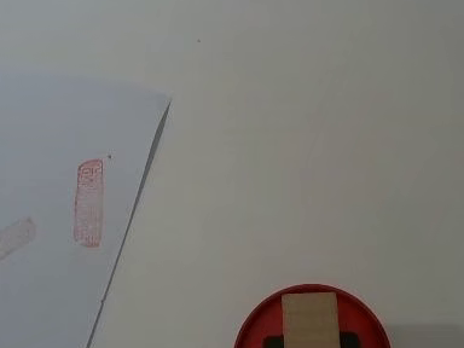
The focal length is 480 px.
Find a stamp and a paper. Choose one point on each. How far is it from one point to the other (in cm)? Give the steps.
Stamp: pixel (88, 196), depth ~ 23.2 cm
Paper: pixel (29, 162), depth ~ 23.7 cm
Difference in the image plane ~ 3.6 cm
Depth difference = 23.7 - 23.2 = 0.5 cm
Straight-line distance = sqrt(difference in the image plane**2 + depth difference**2) = sqrt(3.6**2 + 0.5**2) = 3.6 cm
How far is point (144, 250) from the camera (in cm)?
22.7
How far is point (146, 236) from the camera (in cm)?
22.9
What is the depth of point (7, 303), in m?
0.219
